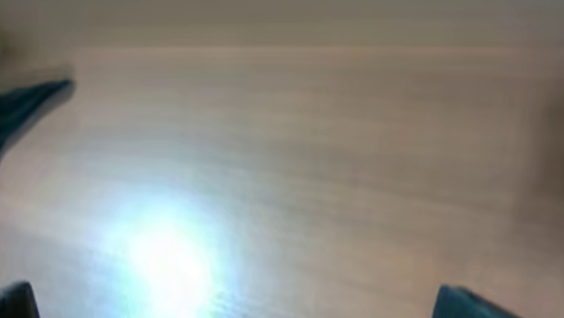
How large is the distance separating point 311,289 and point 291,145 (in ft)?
0.56

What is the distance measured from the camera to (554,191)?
37.4cm

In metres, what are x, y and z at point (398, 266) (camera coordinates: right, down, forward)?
(0.099, 0.092, 0.366)

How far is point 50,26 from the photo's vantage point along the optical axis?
78.0 centimetres

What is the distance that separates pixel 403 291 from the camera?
35.3 cm

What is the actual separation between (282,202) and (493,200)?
194 mm

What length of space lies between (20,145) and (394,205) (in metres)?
0.57

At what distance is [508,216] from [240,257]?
242mm

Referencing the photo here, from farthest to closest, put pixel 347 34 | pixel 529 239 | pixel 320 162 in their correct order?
pixel 347 34 > pixel 320 162 > pixel 529 239

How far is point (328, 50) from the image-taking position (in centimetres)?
56.5

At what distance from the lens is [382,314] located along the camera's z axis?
34.5 cm

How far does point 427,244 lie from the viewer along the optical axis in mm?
372

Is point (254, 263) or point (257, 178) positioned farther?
point (257, 178)

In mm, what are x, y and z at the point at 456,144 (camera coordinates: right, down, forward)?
(172, -15, 426)

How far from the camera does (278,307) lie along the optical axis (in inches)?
14.53

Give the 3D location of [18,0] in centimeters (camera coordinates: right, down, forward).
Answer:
(-51.1, -30.7, 74.6)

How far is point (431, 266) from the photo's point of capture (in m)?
0.36

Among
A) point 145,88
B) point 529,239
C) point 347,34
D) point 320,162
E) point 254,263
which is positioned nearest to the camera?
point 529,239

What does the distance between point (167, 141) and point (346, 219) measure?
266 millimetres

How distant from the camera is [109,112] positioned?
0.61 meters

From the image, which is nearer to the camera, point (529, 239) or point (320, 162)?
point (529, 239)

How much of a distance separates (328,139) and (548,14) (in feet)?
0.89

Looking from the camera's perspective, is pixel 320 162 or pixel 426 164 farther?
pixel 320 162
